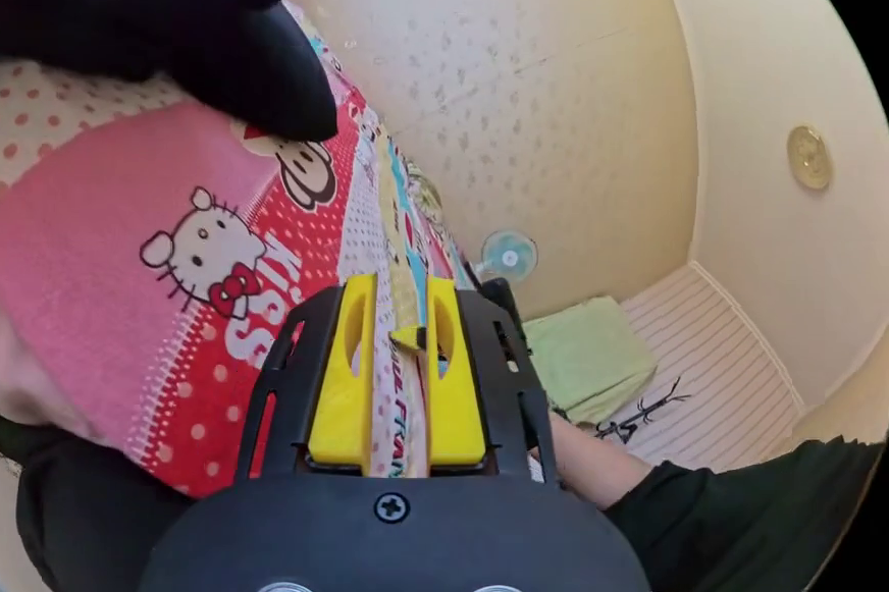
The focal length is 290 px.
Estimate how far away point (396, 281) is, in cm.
44.1
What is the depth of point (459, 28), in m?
1.051
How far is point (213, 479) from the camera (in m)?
0.100
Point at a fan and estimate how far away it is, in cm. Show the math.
Location: (511, 255)
Edge pixels: (481, 252), (538, 260)
Span in pixels = sqrt((538 - 481)^2 + (260 - 252)^2) = 58 px
Physical span ≈ 33.7 cm
Distance = focal length * physical span / span in pixels = 290 * 33.7 / 58 = 168.5 cm
